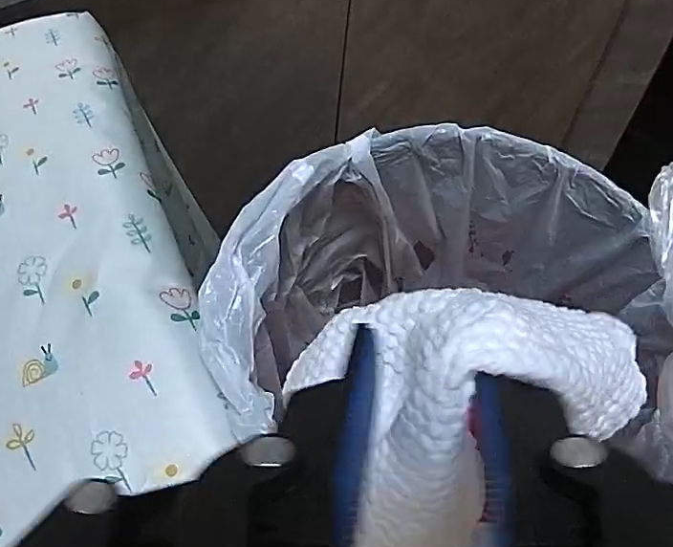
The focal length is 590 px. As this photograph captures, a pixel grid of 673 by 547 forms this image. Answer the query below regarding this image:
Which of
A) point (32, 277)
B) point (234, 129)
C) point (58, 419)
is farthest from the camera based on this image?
point (234, 129)

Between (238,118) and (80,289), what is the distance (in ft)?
1.26

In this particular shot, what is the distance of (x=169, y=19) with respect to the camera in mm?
464

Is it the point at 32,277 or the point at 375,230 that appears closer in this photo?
the point at 32,277

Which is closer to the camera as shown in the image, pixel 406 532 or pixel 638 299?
pixel 406 532

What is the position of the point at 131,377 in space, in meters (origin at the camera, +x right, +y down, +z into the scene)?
(-0.087, 0.045, 0.236)

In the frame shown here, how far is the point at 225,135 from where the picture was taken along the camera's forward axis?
0.61 m

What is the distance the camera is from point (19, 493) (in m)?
0.20

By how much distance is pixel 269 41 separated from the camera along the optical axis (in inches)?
21.18

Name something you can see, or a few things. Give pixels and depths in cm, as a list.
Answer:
- crumpled white textured paper towel [461, 388]: 10.8 cm

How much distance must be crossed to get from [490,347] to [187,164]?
0.56 meters

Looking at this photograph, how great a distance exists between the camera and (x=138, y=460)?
21.7 cm

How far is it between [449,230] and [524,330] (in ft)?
0.92

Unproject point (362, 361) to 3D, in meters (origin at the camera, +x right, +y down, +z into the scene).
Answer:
(0.005, 0.016, 0.109)

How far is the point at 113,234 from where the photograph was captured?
0.897 feet

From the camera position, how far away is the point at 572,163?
1.030 ft

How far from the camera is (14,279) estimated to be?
25.7cm

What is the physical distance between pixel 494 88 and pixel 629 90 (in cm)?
27.8
